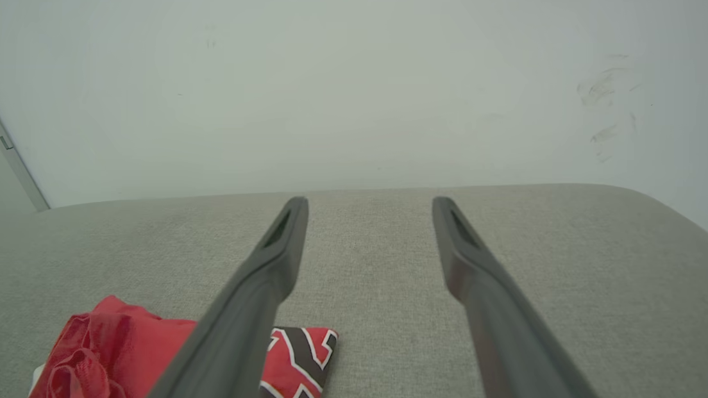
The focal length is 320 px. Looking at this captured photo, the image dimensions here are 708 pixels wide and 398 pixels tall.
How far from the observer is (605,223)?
35.4cm

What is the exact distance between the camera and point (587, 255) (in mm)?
308

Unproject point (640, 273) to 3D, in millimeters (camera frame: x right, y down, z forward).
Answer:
(271, 71, 280)

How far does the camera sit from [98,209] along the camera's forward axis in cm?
57.2

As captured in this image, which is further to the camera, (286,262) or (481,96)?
(481,96)

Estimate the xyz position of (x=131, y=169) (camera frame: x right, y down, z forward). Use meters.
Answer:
(-0.570, -0.076, 0.806)

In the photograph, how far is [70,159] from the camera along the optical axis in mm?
827

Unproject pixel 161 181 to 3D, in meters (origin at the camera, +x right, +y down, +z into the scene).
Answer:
(-0.491, -0.045, 0.805)

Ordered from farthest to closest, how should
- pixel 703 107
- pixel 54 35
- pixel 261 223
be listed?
1. pixel 54 35
2. pixel 703 107
3. pixel 261 223

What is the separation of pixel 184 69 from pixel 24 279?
1.543 feet

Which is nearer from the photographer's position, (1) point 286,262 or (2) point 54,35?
(1) point 286,262

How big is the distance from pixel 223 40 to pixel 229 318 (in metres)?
0.691

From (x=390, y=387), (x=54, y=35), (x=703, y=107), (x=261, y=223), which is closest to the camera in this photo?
(x=390, y=387)

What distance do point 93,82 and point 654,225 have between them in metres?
1.064

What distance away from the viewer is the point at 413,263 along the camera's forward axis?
0.319 meters

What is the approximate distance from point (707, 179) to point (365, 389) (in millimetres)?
812

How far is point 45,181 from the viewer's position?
0.887 metres

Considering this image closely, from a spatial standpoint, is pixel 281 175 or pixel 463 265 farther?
pixel 281 175

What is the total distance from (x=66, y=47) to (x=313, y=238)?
771 millimetres

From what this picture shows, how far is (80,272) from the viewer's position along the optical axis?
14.75 inches

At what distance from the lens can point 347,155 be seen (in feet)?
2.244

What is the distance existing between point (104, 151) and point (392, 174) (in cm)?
72.9

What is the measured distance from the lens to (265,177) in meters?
0.743
